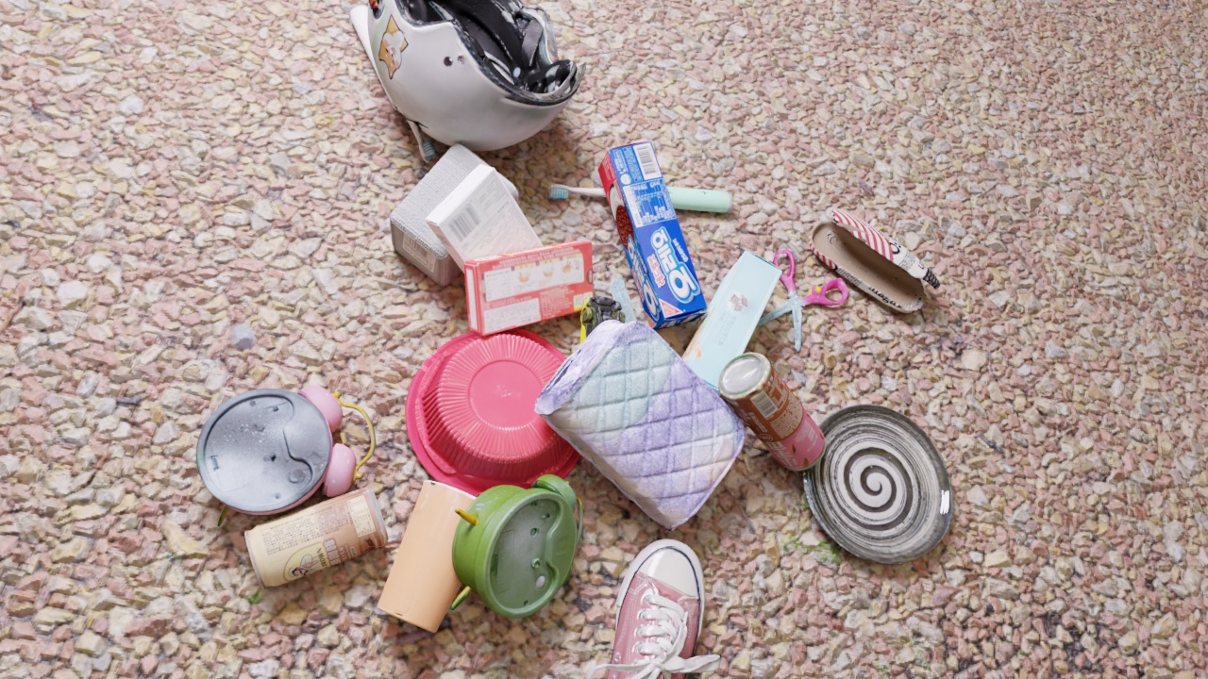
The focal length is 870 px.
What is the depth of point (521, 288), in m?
0.893
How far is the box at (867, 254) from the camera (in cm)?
105.5
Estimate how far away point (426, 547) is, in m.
0.766
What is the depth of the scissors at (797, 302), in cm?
103.0
